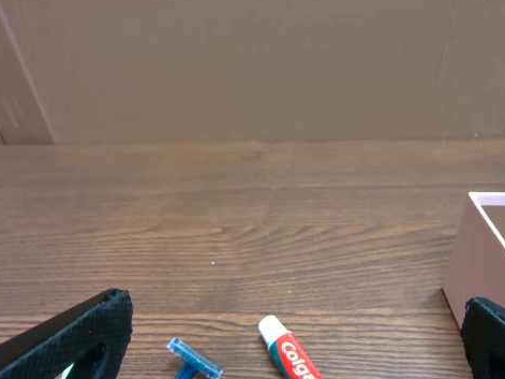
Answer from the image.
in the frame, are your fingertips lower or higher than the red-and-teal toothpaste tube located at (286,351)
higher
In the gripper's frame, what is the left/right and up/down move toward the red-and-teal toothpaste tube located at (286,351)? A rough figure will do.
0.01 metres left, 0.14 metres down
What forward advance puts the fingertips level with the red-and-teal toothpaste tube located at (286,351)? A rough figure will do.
0.10 metres
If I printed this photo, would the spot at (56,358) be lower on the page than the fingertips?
yes
